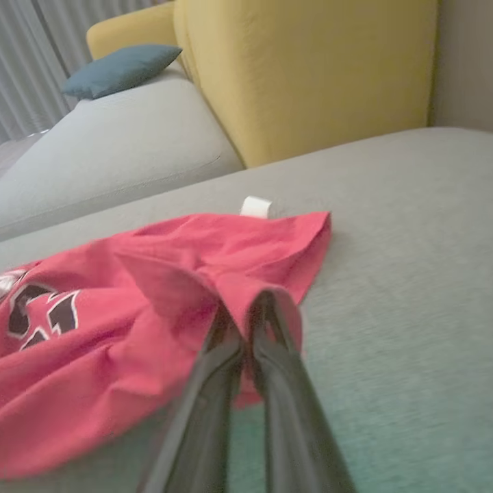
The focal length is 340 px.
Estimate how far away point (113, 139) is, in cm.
73.3
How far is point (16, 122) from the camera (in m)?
3.253
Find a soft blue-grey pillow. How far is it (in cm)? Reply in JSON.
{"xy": [112, 74], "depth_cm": 144.3}
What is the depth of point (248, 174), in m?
0.415
